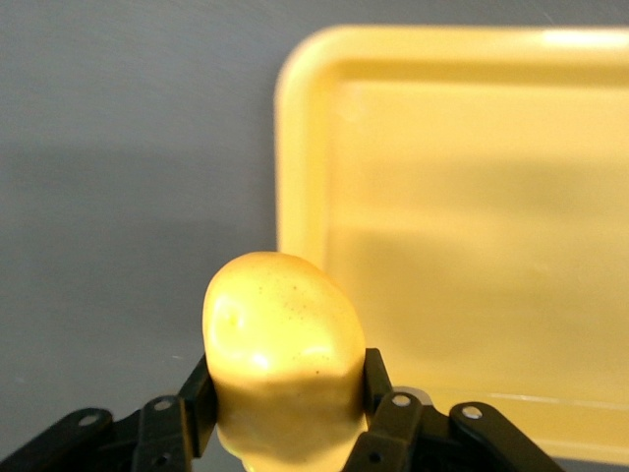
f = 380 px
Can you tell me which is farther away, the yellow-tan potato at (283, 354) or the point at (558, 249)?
The point at (558, 249)
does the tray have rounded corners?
yes, the corner in view is rounded.
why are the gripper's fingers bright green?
they're black, not green
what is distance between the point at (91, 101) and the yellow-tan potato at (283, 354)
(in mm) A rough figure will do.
215 mm
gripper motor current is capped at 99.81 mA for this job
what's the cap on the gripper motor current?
it's capped at 99.81 mA.
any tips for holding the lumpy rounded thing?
grip it gently but firmly on both sides so it doesn't slip or get dented.
